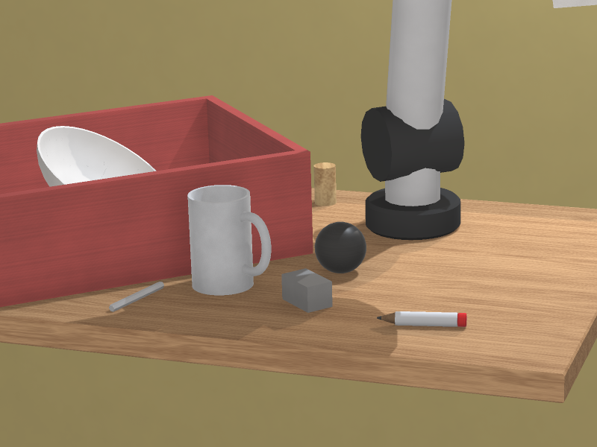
From the viewpoint of this photo, the marker located at <426, 319> is 6.0 ft away.
The distance from the camera to point <339, 146> is 8.5 ft.
The direct distance between the marker located at <426, 319> and the mug located at <224, 240> works out to 0.8 ft.
Going straight from point <292, 221> to the cylinder located at <324, 184> covers 0.6 ft.
